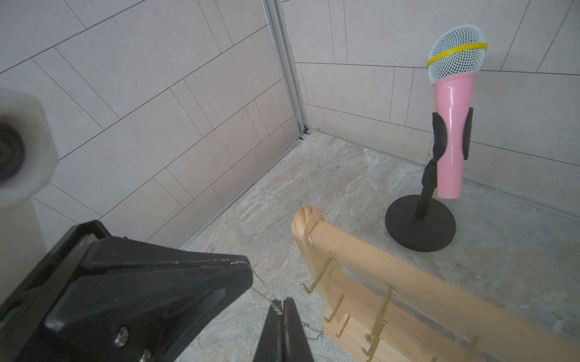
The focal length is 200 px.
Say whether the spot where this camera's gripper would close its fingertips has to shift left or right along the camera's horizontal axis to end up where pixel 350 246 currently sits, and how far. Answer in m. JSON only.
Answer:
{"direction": "right", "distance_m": 0.048}

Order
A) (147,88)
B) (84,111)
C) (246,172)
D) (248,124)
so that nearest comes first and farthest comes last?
(84,111) → (147,88) → (248,124) → (246,172)

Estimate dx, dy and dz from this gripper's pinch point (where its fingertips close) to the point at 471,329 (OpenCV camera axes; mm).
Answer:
(94, 13, 5)

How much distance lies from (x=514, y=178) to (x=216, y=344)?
0.639 m

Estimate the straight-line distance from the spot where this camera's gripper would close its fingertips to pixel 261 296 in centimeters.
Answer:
36.3

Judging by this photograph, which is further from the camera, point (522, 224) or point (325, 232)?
point (522, 224)

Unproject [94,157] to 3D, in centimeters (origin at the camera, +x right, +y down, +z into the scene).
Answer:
(-40.1, -7.0, 43.6)

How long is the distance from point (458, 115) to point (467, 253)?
24.6cm

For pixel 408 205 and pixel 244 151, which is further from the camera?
pixel 244 151

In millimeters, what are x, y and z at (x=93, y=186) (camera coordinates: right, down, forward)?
(-420, -11, 456)

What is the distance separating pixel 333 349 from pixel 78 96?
62.6cm

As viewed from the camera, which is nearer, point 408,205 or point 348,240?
point 348,240

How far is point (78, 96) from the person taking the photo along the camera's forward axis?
386 mm

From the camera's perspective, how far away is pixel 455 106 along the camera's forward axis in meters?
0.232

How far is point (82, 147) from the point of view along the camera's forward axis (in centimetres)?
41.9

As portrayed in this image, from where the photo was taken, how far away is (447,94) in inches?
9.18

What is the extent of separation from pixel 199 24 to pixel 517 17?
1.802 ft

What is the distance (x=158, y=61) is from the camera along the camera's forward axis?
1.450 ft

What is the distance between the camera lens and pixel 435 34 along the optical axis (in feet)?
1.111

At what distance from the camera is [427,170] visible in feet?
1.017

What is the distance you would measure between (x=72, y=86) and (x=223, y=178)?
0.372 m

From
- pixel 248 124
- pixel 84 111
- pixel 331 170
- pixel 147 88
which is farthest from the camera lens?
pixel 248 124

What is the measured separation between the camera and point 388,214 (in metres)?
0.422

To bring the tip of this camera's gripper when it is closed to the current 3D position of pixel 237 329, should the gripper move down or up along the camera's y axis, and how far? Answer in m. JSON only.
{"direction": "down", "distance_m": 0.201}

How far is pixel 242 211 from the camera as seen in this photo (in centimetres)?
58.8

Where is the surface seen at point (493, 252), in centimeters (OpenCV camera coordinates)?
(35.5, 9.4, 33.9)

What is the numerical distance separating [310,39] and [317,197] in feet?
1.240
